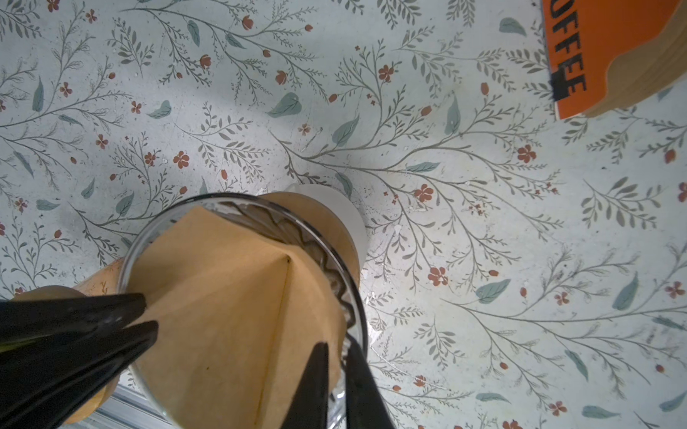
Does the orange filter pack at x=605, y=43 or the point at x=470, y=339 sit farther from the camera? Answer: the point at x=470, y=339
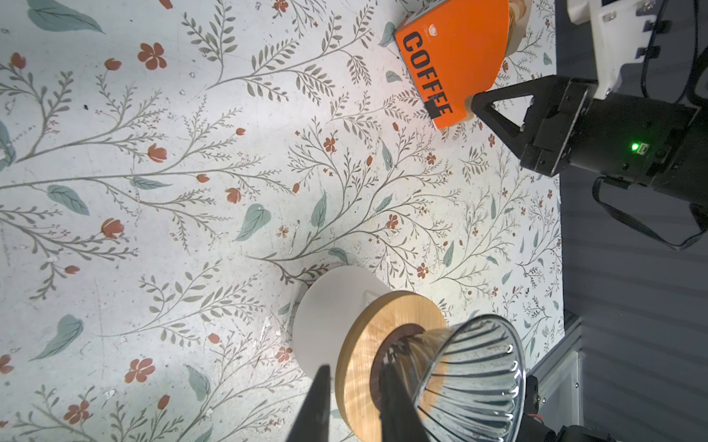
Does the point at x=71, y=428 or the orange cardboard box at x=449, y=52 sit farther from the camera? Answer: the orange cardboard box at x=449, y=52
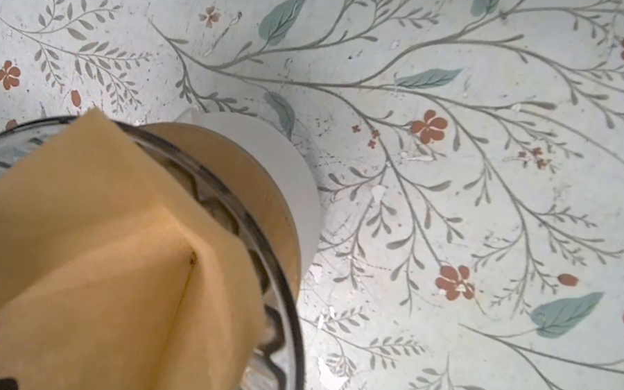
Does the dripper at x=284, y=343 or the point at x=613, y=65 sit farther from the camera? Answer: the point at x=613, y=65
